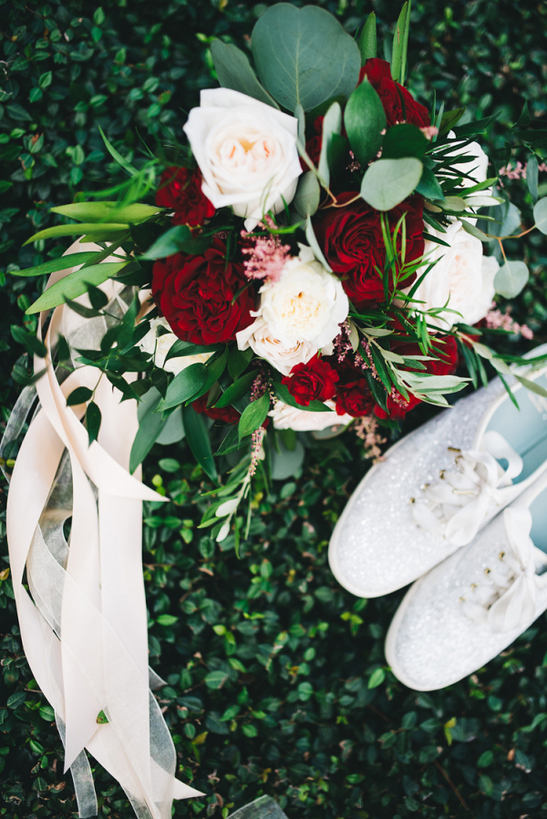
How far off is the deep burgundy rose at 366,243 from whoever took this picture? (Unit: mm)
393 millimetres
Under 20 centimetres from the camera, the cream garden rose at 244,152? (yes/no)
No
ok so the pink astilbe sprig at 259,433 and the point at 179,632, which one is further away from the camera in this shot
The point at 179,632
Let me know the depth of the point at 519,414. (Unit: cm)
71.1 centimetres
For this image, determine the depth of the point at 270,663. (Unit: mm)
693 millimetres
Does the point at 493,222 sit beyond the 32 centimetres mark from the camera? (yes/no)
Yes
